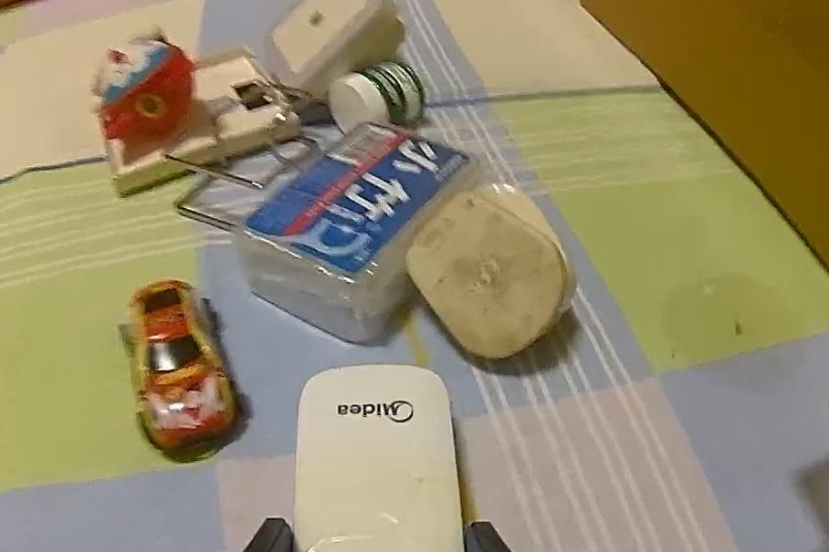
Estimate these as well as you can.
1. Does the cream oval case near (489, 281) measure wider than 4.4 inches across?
No
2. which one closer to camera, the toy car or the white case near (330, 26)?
The toy car
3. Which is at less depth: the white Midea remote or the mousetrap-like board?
The white Midea remote
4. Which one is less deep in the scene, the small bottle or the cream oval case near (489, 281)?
The cream oval case
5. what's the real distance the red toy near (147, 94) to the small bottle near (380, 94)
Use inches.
4.0 inches
